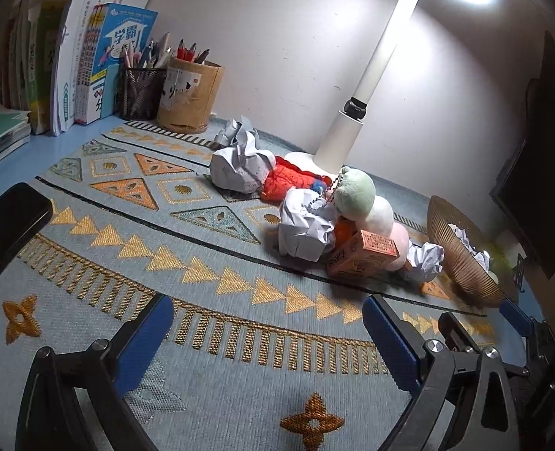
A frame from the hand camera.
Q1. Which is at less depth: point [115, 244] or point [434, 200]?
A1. Point [115, 244].

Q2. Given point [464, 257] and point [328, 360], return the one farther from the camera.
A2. Point [464, 257].

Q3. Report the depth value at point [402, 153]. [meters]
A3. Roughly 0.416 m.

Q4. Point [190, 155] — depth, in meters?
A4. Roughly 0.287 m.

